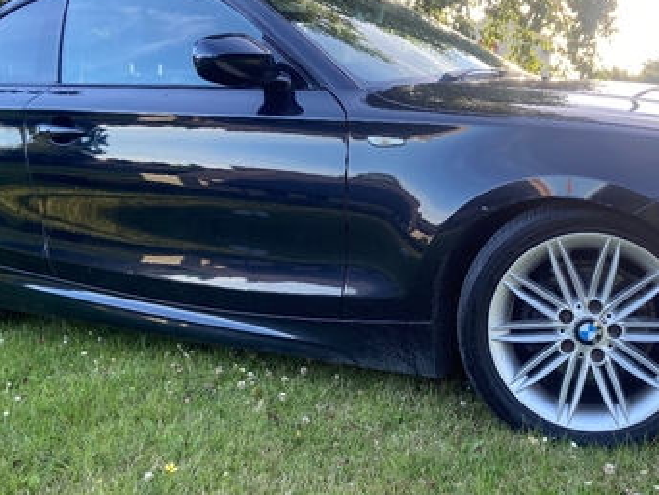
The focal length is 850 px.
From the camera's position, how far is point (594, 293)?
2.42 m

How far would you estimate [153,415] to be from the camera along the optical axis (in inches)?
109

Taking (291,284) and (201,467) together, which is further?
(291,284)

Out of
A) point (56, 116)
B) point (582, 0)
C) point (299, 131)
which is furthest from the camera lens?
point (582, 0)

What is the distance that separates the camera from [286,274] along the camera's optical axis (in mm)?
2866

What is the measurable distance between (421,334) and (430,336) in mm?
31

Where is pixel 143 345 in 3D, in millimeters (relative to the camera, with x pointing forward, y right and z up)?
(3582, -762, -405)

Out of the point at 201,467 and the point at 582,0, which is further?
the point at 582,0

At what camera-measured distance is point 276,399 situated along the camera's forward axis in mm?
2867

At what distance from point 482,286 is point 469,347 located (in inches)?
8.0

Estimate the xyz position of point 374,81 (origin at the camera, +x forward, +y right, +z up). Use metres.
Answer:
(2.89, 0.16, 0.57)

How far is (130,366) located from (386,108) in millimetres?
1389

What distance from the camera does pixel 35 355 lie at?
3492mm

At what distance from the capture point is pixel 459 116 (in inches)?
102

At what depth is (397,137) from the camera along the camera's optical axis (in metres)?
2.64

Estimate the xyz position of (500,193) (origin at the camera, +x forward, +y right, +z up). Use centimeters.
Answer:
(245, 50, 16)

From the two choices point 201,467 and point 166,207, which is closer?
point 201,467

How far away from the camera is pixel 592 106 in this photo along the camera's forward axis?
2.56 metres

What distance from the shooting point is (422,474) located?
7.40 feet

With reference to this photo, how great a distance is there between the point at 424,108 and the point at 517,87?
50cm

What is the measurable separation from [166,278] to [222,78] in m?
0.77

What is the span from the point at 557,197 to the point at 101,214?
1.79 metres

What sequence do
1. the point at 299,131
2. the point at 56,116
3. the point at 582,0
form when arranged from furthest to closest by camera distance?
the point at 582,0 → the point at 56,116 → the point at 299,131
